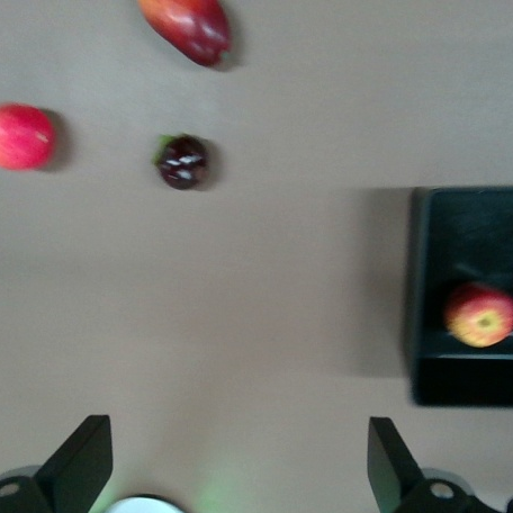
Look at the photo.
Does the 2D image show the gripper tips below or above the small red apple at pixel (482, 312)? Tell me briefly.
The gripper tips appear below the small red apple at pixel (482, 312) in the 2D image.
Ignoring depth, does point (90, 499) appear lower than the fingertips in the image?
Yes.
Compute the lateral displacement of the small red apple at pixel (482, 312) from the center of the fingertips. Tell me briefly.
24.5 cm to the right, approximately.
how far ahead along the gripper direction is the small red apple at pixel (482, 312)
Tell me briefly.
31.0 cm more.
